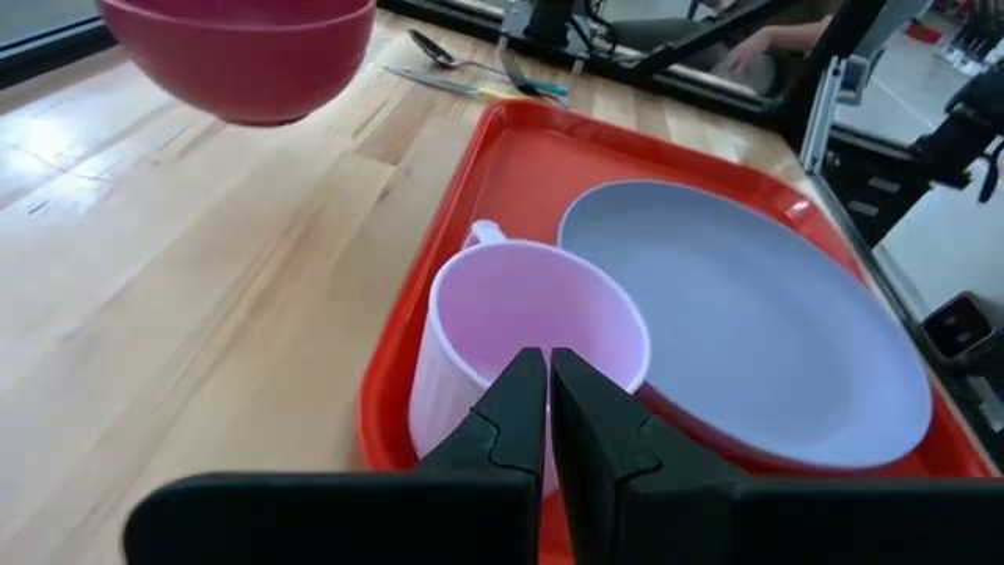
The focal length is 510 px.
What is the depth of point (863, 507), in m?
0.04
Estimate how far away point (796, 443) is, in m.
0.29
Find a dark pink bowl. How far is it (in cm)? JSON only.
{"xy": [256, 60], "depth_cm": 25.4}
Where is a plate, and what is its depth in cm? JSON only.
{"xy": [786, 369], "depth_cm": 33.9}
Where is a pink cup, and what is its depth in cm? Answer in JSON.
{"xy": [521, 297], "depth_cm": 23.7}
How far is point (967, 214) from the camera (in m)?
3.00
